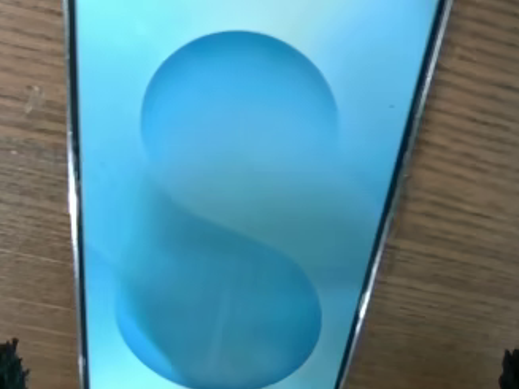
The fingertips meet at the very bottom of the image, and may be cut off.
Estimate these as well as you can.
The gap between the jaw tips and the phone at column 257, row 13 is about 7 cm.
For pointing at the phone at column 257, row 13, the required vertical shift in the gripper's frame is up.
